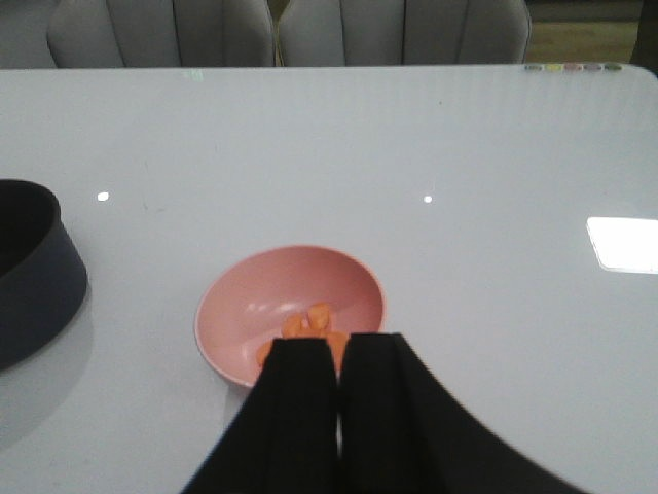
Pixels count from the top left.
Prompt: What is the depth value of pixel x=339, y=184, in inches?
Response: 22.5in

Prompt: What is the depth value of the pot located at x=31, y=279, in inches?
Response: 15.0in

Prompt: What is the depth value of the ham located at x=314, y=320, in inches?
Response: 16.0in

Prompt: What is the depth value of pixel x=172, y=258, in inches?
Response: 19.6in

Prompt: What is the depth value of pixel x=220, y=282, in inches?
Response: 15.3in

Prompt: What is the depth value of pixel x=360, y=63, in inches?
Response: 42.4in

